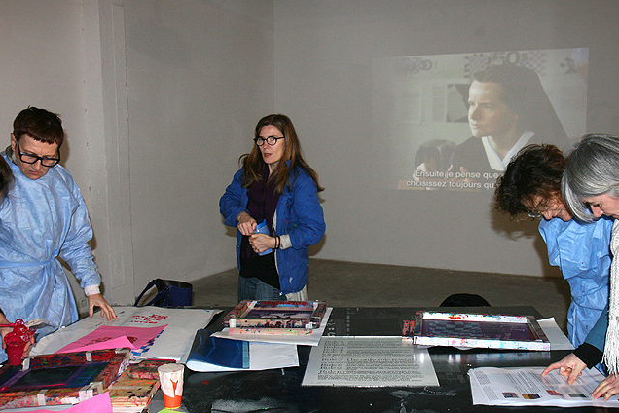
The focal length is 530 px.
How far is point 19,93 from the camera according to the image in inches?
146

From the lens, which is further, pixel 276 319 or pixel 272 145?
pixel 272 145

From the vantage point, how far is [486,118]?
5.56 m

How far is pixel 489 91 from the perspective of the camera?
18.1ft

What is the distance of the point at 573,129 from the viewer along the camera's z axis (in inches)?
207

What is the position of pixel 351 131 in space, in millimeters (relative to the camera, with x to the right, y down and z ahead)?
(496, -871, 6168)

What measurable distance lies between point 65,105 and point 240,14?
8.38ft

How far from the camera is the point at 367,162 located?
6.13 meters

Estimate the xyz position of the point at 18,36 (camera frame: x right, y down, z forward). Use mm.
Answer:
(-1907, -1117, 3695)

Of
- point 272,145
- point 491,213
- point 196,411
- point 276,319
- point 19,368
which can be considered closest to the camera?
point 196,411

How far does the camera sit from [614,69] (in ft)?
16.7

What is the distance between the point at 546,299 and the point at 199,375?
4.08 metres

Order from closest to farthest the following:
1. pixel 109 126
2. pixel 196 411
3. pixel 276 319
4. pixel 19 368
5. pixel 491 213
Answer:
pixel 196 411 → pixel 19 368 → pixel 276 319 → pixel 109 126 → pixel 491 213

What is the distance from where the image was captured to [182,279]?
533cm

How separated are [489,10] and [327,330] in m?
4.79

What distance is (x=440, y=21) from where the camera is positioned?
5.69 meters

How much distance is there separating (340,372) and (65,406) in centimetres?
67

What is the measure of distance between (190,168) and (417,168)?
2.43 m

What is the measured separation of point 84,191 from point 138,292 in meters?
1.06

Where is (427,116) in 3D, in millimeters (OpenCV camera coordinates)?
(1299, -985, 5785)

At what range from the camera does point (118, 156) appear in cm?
449

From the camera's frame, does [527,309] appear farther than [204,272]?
No

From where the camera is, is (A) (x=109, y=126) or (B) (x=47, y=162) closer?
(B) (x=47, y=162)
